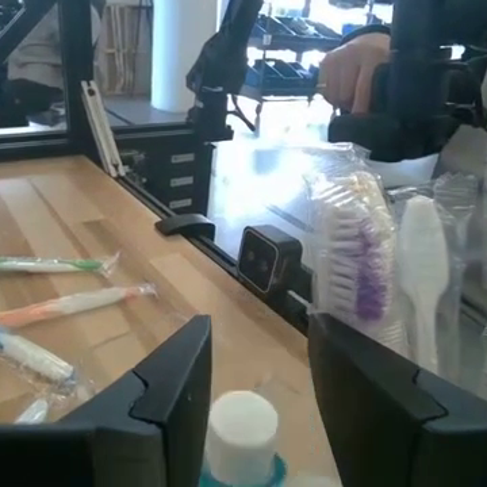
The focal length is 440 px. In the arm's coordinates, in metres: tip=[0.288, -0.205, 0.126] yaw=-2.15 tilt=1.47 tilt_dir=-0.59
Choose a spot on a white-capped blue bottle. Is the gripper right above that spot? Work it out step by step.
White-capped blue bottle: at (242, 436)
Where the gripper would land: (243, 467)
Gap right in the picture ≈ -0.001 m
Gap up in the picture ≈ 0.008 m
Picture right, in the arm's axes = (cos(yaw), sin(yaw)) = (cos(-2.15), sin(-2.15)) = (-0.547, -0.837)
Picture up, in the arm's axes = (-sin(yaw), cos(yaw)) = (0.837, -0.547)
Move = gap right · picture right + gap up · picture up = -0.001 · (-0.547, -0.837) + 0.008 · (0.837, -0.547) = (0.007, -0.004) m
Goal = tip + move = (0.288, -0.205) + (0.007, -0.004) = (0.295, -0.209) m
Length of the move = √(0.007² + (-0.004)²) = 0.008 m
Lined up (within 0.02 m)? 0.008 < 0.02, so yes
